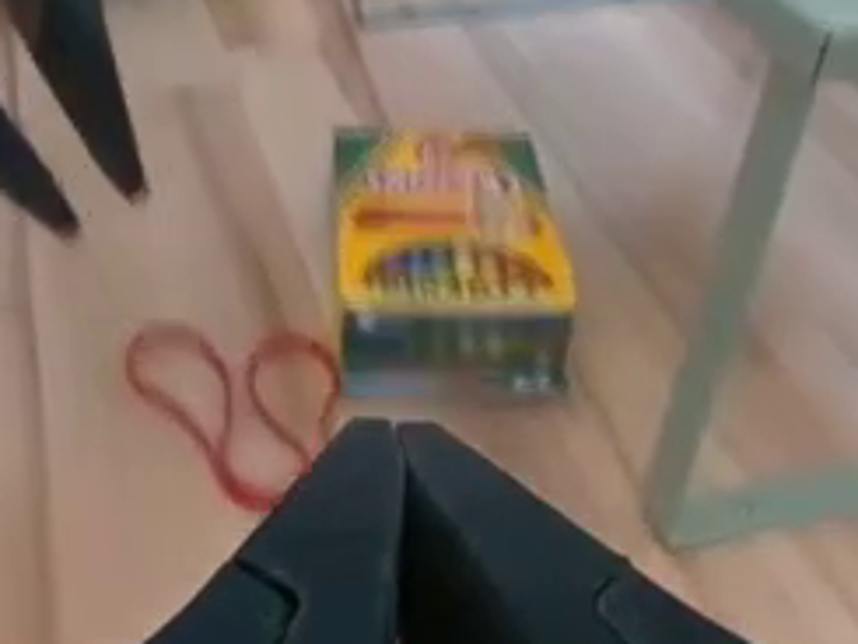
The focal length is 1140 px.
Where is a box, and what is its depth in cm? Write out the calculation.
Location: (457, 278)
Edge pixels: (337, 262), (569, 262)
Span in pixels = 569 − 337 = 232 px
Actual span ≈ 7.3 cm
Depth = focal length × actual span / span in pixels = 1140 × 7.3 / 232 = 35.9 cm
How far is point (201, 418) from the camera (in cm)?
33.9
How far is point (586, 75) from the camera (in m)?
0.51
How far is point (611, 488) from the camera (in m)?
0.32
